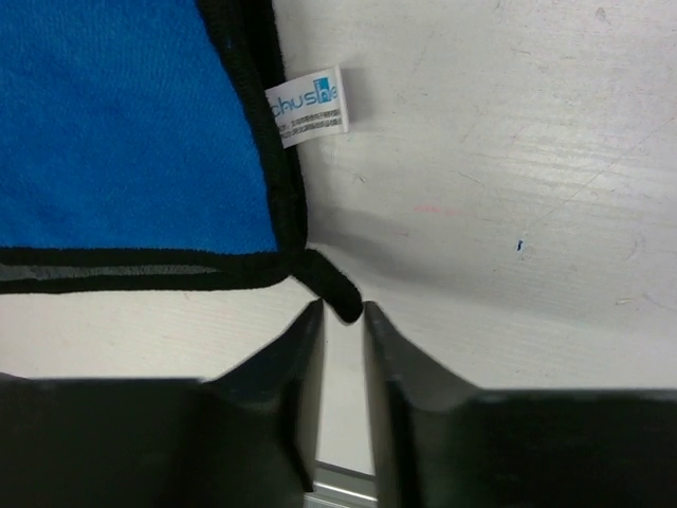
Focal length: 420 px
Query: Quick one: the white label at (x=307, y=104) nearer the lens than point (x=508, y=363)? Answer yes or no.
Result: yes
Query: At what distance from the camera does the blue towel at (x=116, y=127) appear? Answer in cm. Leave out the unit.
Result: 15.3
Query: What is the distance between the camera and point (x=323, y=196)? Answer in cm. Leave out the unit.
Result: 15.8
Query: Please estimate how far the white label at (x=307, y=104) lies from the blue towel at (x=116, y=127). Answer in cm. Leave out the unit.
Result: 7.4
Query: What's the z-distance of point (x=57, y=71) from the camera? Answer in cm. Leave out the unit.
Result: 14.7
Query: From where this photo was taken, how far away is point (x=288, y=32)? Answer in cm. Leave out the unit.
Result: 13.1
